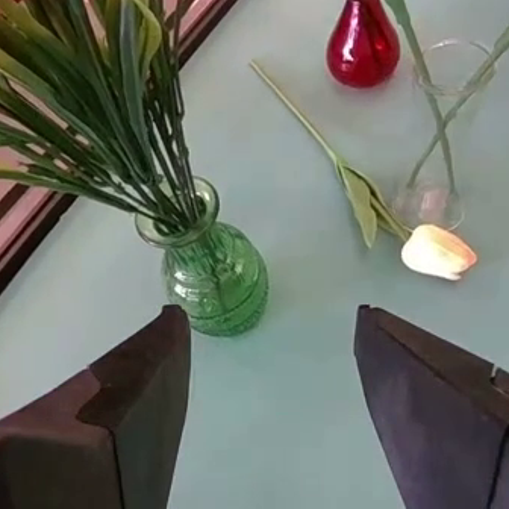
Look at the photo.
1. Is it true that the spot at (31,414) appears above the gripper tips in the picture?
No
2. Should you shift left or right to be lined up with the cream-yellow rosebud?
Right
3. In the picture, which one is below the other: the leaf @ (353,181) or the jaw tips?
The jaw tips
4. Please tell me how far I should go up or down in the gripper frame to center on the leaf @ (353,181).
3.7 centimeters down
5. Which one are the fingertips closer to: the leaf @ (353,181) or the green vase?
The green vase
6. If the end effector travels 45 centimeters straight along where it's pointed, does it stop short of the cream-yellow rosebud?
No
